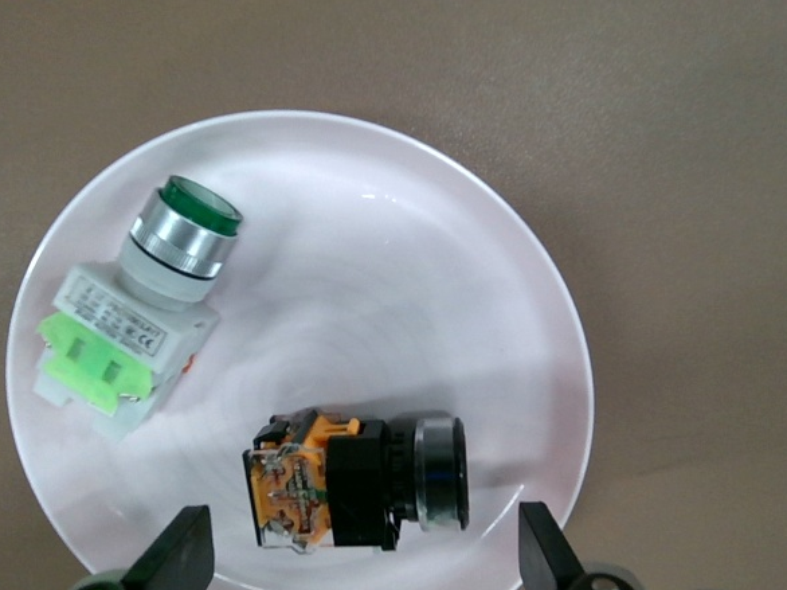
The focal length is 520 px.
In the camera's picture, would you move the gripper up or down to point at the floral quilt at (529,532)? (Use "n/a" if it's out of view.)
n/a
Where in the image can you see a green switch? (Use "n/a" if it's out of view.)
(133,321)
